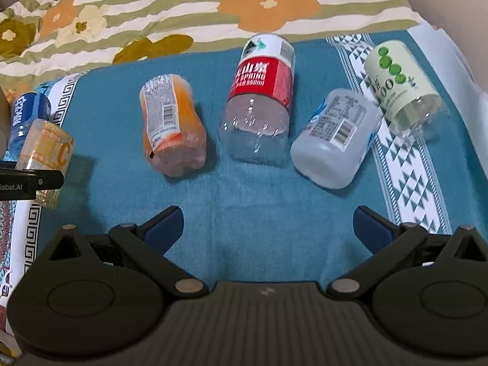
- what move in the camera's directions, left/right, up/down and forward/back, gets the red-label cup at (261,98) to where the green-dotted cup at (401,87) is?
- right 14 centimeters, up 2 centimeters and forward 1 centimeter
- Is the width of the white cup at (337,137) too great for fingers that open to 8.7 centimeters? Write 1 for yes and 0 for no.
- 0
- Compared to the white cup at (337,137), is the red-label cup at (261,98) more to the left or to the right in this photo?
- left
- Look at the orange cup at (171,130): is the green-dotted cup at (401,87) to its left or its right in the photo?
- right
